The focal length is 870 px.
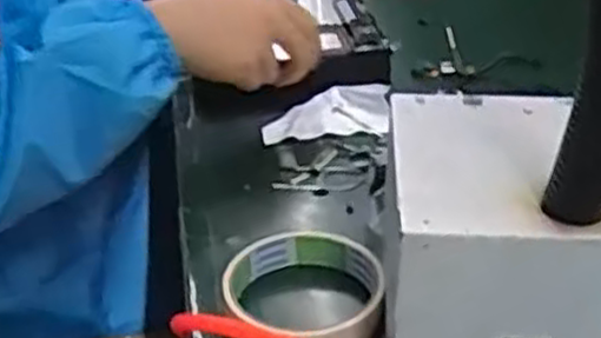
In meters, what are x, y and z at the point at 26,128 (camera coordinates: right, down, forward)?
(-0.167, -0.024, 0.541)

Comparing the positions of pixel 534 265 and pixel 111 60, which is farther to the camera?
pixel 111 60

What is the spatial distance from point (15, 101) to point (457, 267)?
0.989 ft

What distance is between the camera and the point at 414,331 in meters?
0.389

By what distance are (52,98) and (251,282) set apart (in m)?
0.167

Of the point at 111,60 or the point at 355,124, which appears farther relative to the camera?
the point at 355,124

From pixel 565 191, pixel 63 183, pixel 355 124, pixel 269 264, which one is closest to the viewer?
pixel 565 191

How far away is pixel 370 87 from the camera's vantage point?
2.244ft

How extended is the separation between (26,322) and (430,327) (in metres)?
0.420

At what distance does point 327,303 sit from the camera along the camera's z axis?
1.703ft

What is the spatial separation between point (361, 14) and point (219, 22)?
18.3 centimetres

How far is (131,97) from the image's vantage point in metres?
0.549

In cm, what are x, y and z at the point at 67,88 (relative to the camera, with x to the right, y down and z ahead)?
(-14.0, -4.8, 53.3)

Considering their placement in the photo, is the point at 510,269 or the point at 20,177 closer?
the point at 510,269

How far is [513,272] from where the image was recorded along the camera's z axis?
37.0cm

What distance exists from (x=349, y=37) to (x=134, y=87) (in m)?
0.217

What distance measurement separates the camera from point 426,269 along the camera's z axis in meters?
0.369

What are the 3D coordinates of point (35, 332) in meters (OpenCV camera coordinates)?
(-0.212, 0.132, 0.710)

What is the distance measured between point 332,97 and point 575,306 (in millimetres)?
332

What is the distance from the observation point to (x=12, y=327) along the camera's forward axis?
703mm

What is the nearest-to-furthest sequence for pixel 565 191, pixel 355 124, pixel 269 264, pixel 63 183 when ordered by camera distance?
pixel 565 191
pixel 269 264
pixel 63 183
pixel 355 124

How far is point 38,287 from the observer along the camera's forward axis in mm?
682

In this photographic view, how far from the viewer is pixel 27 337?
71.0 centimetres
